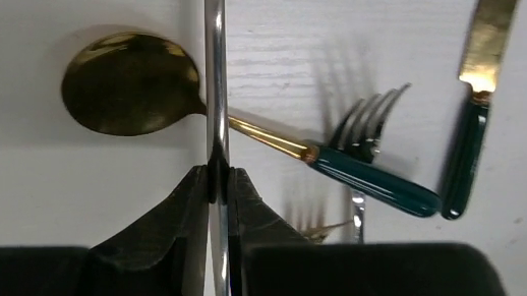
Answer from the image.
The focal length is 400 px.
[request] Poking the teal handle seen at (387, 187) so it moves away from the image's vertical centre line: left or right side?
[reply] left
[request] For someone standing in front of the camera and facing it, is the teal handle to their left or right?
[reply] left
